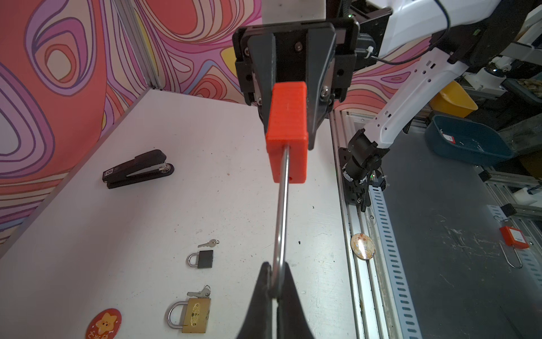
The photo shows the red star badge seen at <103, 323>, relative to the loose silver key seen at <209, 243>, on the left.
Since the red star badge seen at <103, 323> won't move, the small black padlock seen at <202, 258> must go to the left in the image to meet it.
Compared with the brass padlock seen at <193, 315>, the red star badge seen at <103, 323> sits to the left in the photo.
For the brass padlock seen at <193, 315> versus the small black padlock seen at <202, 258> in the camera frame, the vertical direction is down.
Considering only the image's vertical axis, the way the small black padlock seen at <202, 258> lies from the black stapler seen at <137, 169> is down.
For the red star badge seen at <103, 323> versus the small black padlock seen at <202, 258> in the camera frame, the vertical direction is down.
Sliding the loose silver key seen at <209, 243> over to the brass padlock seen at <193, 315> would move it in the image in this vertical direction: down.
